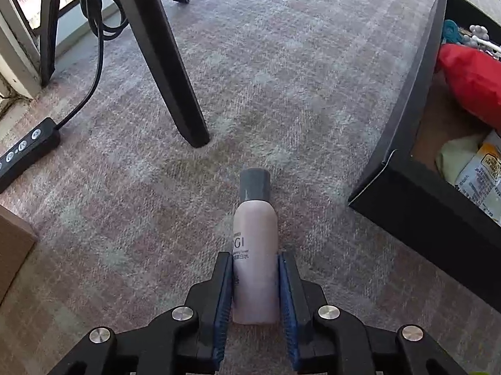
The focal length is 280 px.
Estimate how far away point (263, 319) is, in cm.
10.5
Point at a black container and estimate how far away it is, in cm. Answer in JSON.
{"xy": [409, 100], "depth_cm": 11.5}
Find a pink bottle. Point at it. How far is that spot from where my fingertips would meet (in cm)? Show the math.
Where the fingertips would meet: at (256, 260), depth ~ 13.1 cm
Pink bottle: at (255, 252), depth ~ 11.0 cm
Ahead = object depth - fingertip depth = 11.0 - 13.1 = -2.1 cm
Right of the fingertips ~ 0.0 cm
Down from the fingertips ~ -0.9 cm
Total distance = sqrt(ahead**2 + right**2 + down**2) = sqrt((-2.1)**2 + 0.0**2 + (-0.9)**2) = 2.3 cm
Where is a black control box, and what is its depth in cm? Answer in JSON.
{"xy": [23, 153], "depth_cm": 13.3}
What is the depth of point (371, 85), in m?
0.178
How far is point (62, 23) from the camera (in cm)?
17.7
